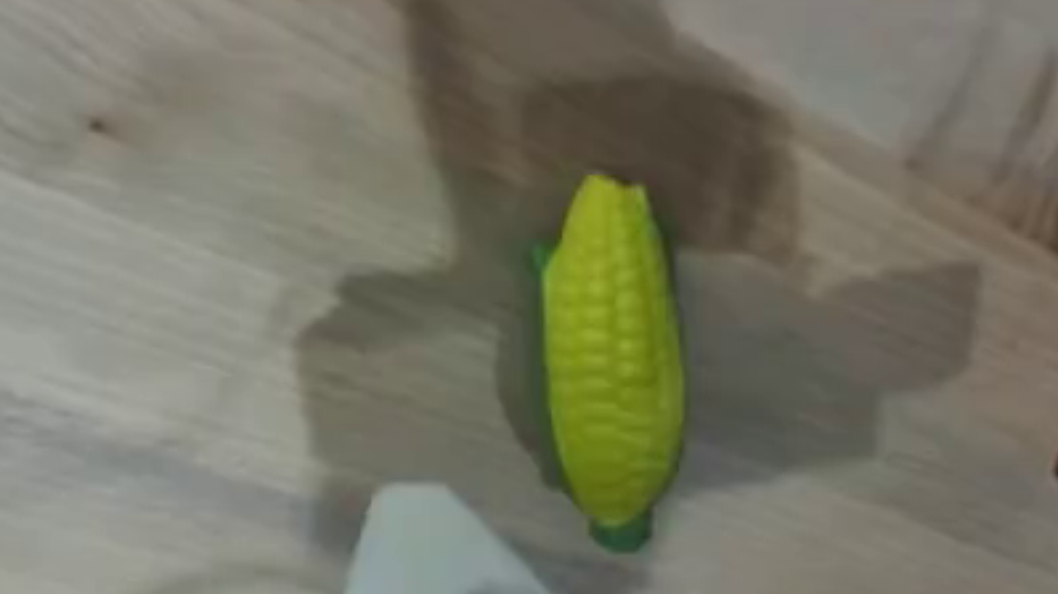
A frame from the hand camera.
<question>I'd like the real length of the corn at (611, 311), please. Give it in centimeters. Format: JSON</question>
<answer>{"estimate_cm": 9.3}</answer>
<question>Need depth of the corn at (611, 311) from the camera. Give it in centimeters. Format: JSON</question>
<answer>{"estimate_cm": 21.9}</answer>
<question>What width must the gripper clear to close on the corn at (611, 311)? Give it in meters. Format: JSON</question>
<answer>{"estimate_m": 0.032}</answer>
